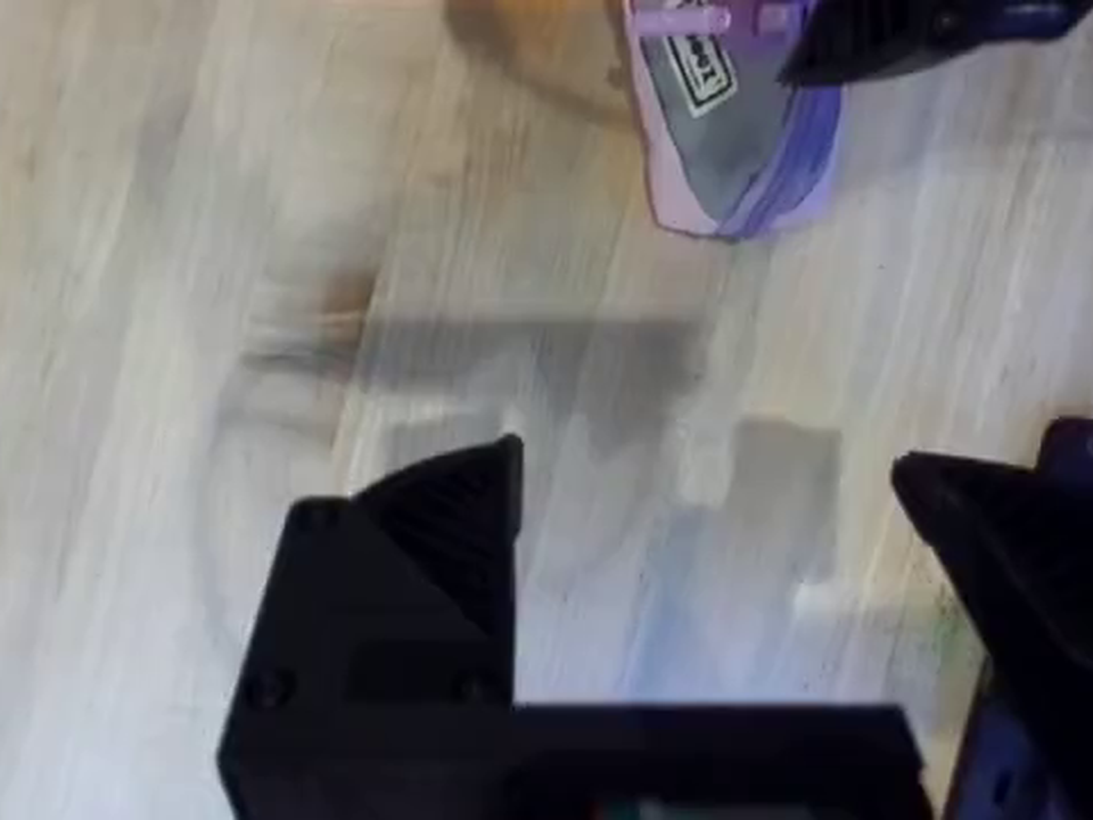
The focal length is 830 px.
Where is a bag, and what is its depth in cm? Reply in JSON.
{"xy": [741, 128], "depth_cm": 28.7}
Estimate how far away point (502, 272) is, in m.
0.342
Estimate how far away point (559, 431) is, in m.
0.344
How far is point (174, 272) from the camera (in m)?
0.338
